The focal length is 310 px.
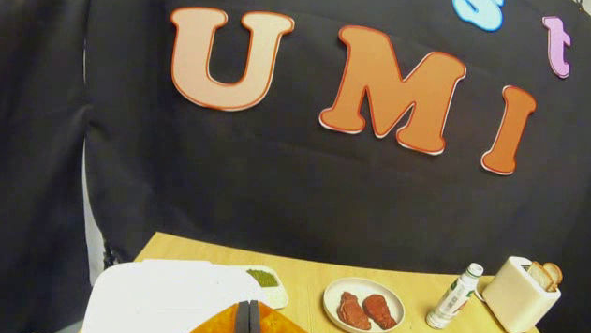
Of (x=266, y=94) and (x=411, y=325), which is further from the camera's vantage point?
(x=266, y=94)

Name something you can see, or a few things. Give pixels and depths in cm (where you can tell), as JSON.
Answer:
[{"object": "white rice cooker", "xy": [144, 315]}, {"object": "small bottle", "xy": [455, 297], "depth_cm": 54.7}]

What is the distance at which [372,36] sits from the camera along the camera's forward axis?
2.293 feet

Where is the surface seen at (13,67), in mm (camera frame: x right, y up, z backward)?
(-636, 287, -427)

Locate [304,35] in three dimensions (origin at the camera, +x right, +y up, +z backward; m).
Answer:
(0.035, 0.382, -0.706)

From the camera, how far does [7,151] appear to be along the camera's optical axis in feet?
1.525

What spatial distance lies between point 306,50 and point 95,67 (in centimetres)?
62.6

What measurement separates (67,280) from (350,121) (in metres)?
1.097

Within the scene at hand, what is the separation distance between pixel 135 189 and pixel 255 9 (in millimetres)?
745

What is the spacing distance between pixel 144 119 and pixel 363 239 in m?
0.797

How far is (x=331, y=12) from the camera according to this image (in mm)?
688

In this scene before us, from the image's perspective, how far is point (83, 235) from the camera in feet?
2.771

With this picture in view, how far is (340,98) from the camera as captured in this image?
0.756 meters

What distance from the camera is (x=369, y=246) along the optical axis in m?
0.891

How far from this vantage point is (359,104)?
75.9 centimetres

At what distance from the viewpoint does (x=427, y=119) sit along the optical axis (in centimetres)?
76.6

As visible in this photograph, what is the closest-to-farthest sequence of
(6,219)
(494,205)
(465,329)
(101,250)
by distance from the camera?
1. (6,219)
2. (465,329)
3. (494,205)
4. (101,250)

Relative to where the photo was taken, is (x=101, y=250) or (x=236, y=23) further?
(x=101, y=250)
